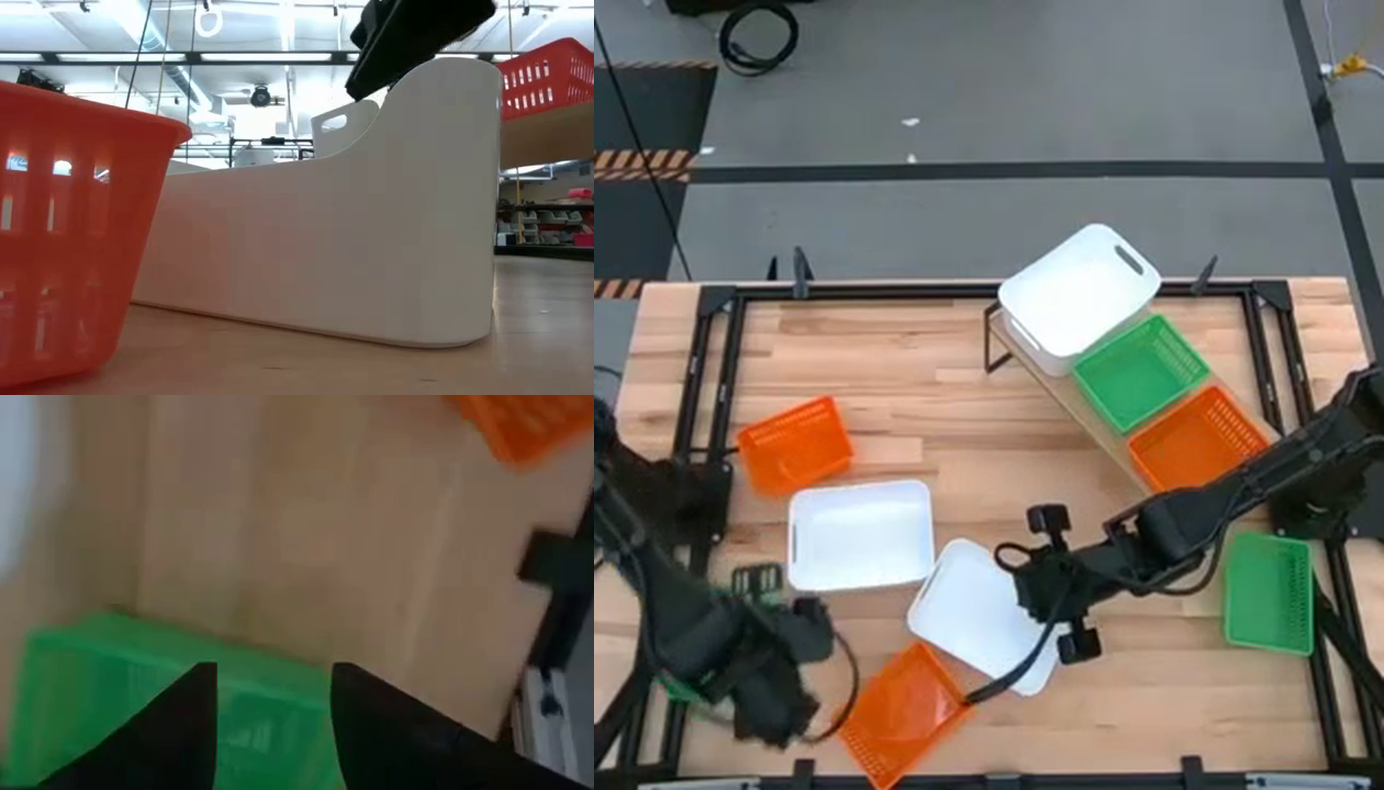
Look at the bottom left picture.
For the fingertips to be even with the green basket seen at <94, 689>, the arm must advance 14.6 centimetres.
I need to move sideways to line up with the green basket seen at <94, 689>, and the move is 8.5 centimetres left.
